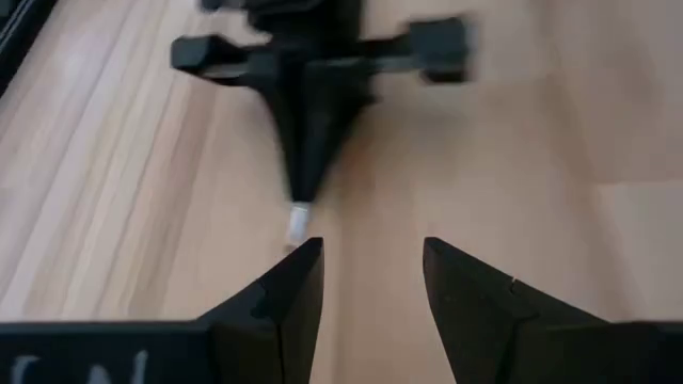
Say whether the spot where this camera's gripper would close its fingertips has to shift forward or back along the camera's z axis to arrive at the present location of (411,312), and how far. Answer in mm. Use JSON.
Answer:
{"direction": "forward", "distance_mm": 71}

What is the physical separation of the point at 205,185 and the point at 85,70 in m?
0.237

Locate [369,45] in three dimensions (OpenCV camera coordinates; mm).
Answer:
(14, -83, 192)

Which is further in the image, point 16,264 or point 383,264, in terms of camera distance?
point 16,264

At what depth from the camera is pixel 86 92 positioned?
0.344 meters

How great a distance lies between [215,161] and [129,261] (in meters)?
0.091

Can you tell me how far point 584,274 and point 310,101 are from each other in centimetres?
16.8

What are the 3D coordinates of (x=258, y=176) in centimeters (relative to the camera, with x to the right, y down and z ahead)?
(-6.0, -1.3, 24.4)

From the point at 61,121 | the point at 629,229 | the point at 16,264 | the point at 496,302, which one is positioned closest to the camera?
the point at 496,302

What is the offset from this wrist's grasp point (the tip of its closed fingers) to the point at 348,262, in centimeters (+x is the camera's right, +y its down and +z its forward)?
(-0.8, 2.0, 9.1)

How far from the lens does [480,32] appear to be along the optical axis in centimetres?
25.2

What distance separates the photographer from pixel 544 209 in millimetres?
187

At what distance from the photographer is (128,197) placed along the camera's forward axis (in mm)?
266

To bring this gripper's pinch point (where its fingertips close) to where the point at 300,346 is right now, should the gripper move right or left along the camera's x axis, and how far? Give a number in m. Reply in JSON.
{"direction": "left", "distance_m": 0.019}

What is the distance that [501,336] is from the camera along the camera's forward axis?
0.211ft

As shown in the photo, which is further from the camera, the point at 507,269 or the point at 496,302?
the point at 507,269

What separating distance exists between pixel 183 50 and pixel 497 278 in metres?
0.224

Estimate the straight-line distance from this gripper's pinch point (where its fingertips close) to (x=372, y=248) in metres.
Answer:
0.092

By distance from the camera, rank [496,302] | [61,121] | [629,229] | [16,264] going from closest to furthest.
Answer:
[496,302], [629,229], [16,264], [61,121]

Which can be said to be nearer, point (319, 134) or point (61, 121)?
point (319, 134)

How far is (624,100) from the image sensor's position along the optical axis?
7.98 inches

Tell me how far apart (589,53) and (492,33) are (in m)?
0.064

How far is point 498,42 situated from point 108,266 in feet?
1.050

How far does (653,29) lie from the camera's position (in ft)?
0.718

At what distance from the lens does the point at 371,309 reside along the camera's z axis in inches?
7.33

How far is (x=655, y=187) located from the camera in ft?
0.584

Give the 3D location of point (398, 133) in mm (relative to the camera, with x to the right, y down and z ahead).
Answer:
(36, -41, 231)
